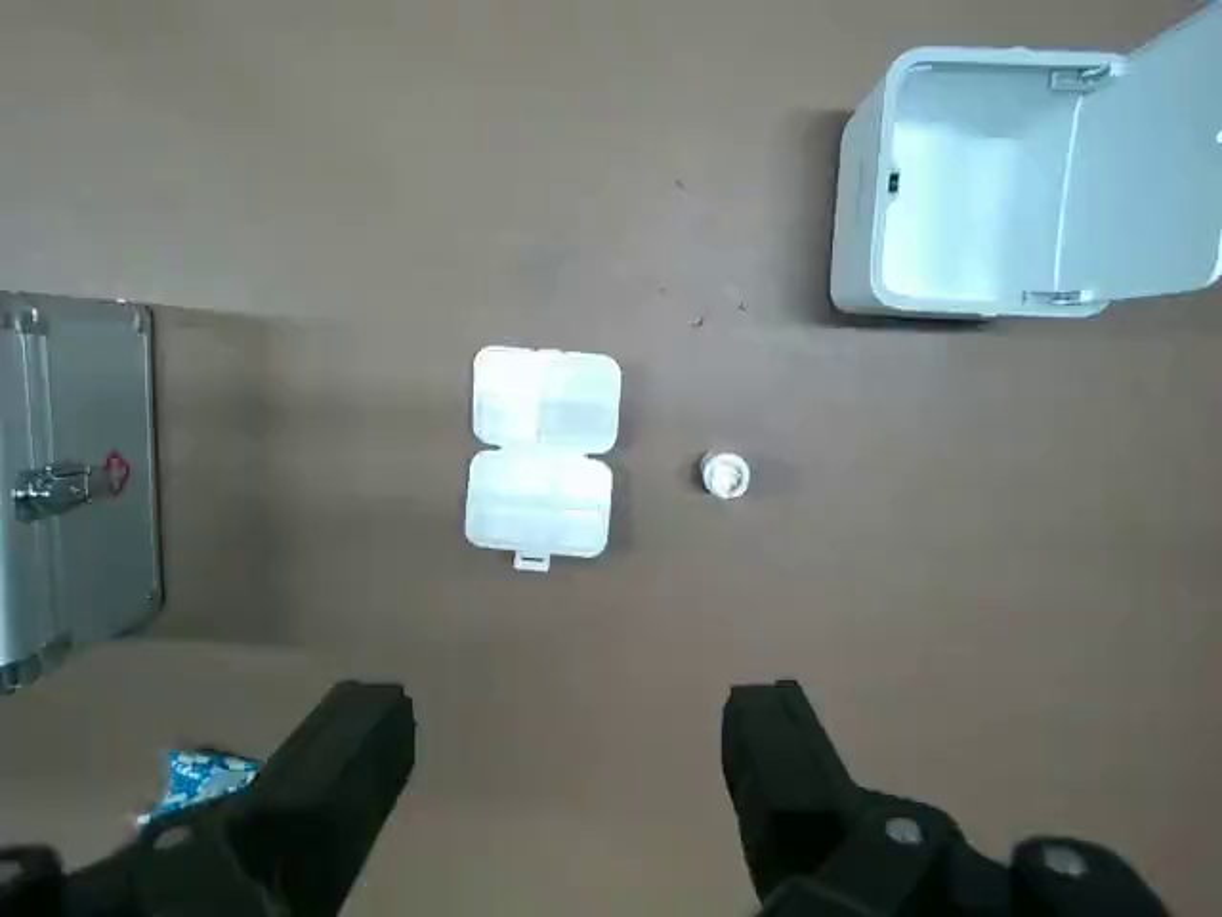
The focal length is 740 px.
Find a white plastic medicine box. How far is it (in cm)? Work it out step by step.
Location: (545, 405)
Opposite edges: (534, 570), (549, 351)
Span in the image = sqrt((549 - 534)**2 + (570 - 351)**2) = 220 px
Actual span ~ 16.4 cm
Depth = focal length * actual span / span in the image = 740 * 16.4 / 220 = 55.2 cm
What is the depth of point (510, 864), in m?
0.636
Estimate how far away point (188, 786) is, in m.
0.595
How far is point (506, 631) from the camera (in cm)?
60.3
